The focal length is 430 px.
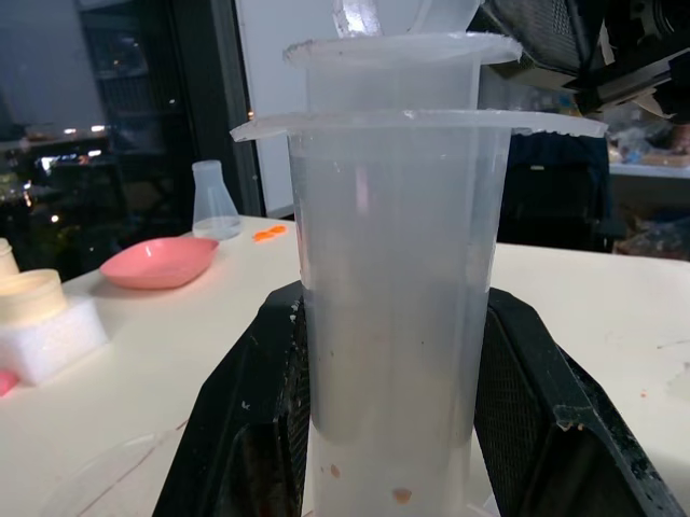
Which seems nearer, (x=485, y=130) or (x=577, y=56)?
(x=485, y=130)

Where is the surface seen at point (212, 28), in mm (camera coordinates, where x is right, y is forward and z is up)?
(-305, 990, 548)

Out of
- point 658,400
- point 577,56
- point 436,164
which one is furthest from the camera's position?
point 658,400

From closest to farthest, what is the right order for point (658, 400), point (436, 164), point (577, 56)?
point (436, 164) → point (577, 56) → point (658, 400)

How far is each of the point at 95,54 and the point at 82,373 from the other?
85.9cm

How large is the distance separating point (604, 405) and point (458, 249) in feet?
0.101

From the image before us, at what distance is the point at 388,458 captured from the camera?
0.263 feet

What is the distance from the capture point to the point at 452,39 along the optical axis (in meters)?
0.062

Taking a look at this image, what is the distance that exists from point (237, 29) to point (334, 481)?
3.853 ft

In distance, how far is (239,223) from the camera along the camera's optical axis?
2.620 feet

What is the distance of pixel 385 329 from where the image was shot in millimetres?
71

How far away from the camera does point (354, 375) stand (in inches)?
2.99

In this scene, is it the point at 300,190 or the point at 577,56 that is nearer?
the point at 300,190

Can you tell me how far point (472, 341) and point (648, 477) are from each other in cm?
3.0

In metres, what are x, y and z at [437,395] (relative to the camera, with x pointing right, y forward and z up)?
(0.017, 0.076, -0.024)

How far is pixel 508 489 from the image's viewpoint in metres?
0.068

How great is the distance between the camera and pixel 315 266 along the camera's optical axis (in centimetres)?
7.4

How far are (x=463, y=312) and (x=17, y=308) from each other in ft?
1.603

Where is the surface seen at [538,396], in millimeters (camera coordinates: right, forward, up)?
(28, 61, -19)

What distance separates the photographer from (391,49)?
0.062m

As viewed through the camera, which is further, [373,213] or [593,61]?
[593,61]

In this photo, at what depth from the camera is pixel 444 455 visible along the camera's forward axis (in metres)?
0.083

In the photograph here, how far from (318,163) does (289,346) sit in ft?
0.101
